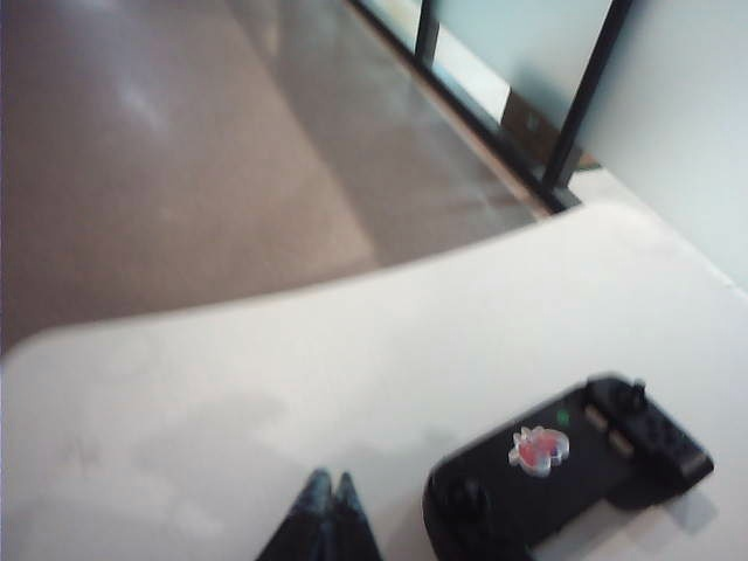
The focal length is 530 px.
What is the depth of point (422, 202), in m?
1.837
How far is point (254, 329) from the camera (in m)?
0.492
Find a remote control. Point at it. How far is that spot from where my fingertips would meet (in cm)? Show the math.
Where the fingertips would meet: at (332, 494), depth ≈ 9.5 cm
Remote control: at (601, 441), depth ≈ 41.4 cm
Ahead = object depth - fingertip depth = 41.4 - 9.5 = 31.9 cm
Right of the fingertips ≈ 17.8 cm
Down from the fingertips ≈ 8.6 cm
Distance = √(ahead² + right² + down²) = √(31.9² + 17.8² + 8.6²) = 37.5 cm
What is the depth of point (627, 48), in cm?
144.3
